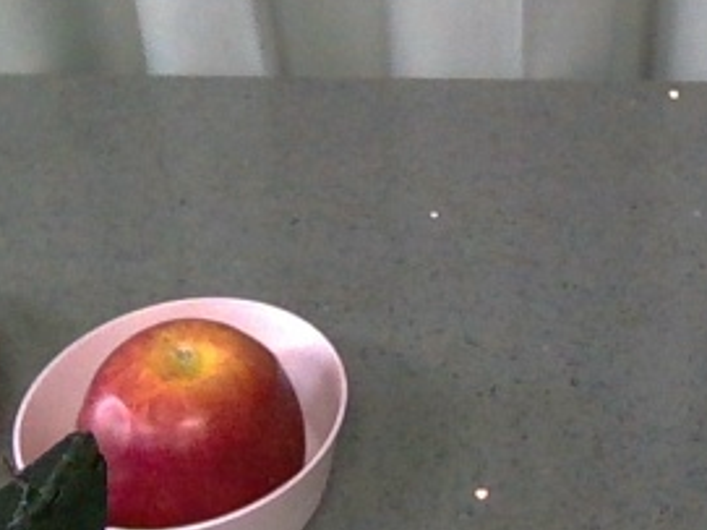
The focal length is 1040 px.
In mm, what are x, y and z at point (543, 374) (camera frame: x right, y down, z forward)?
(85, 49, 461)

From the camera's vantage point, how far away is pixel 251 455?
0.37 metres

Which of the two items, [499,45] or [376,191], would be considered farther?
[499,45]

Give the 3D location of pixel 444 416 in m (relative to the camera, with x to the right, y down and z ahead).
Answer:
(0.039, 0.064, 0.443)

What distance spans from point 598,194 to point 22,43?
43.1 centimetres

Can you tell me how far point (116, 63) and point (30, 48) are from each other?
6.0 cm

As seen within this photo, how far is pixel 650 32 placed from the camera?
687mm

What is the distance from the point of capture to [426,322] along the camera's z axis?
0.50m

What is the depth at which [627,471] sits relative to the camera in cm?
41.1

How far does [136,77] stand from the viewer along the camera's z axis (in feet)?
2.48

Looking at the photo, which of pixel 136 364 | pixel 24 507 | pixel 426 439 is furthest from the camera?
pixel 426 439

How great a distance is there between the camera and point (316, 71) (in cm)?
74.8

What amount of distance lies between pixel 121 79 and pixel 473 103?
25.2cm

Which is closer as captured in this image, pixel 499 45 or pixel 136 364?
pixel 136 364

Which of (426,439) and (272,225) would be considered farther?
(272,225)

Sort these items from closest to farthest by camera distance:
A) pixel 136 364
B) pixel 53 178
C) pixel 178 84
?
1. pixel 136 364
2. pixel 53 178
3. pixel 178 84

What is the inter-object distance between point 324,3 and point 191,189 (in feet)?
0.60

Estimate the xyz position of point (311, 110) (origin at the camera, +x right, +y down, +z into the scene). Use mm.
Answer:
(-27, -103, 696)

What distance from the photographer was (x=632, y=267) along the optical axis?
20.67 inches

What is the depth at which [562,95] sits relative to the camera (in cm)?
69.9

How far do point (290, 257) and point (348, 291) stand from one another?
44mm

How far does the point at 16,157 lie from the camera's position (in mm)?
656

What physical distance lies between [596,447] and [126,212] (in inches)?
11.96
